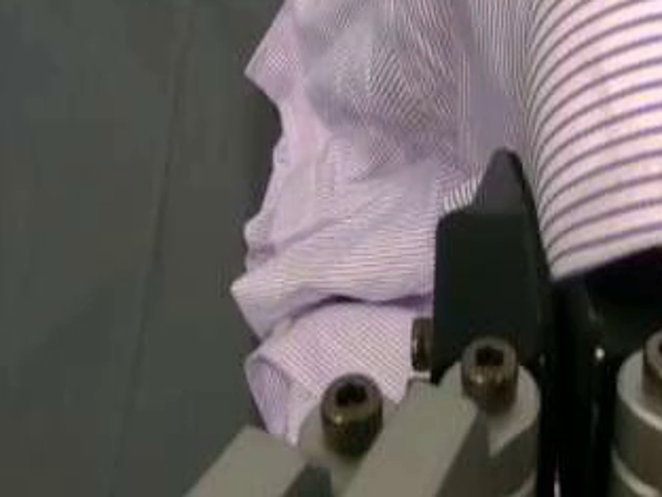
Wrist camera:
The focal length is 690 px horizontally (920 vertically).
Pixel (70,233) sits 42.6 centimeters from the camera.
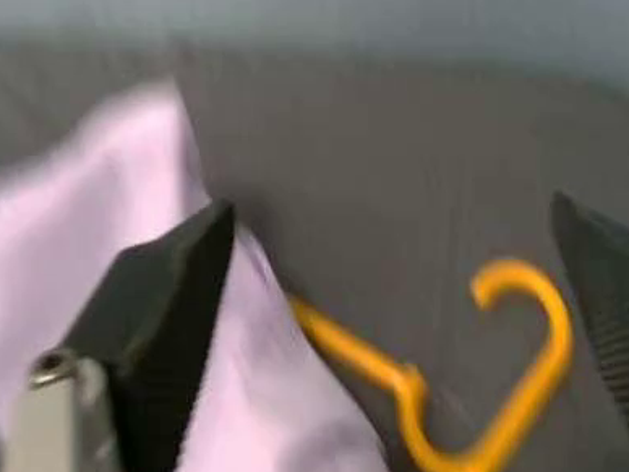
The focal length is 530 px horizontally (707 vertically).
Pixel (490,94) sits 43.2 centimeters from the camera.
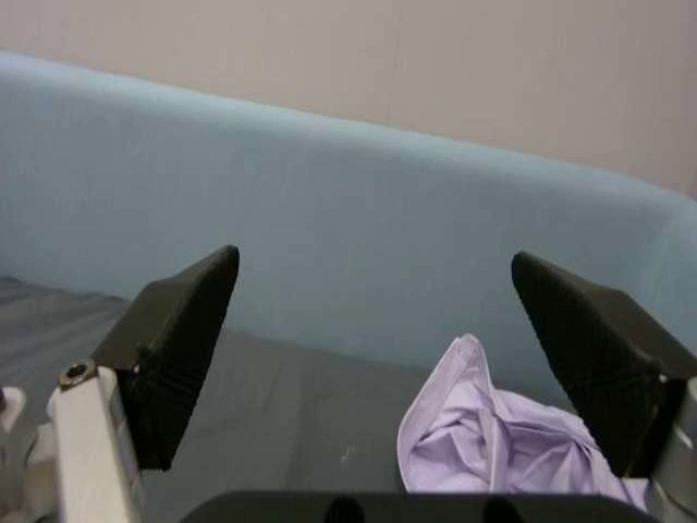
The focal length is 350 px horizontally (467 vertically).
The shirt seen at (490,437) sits 45.6 centimeters from the camera.
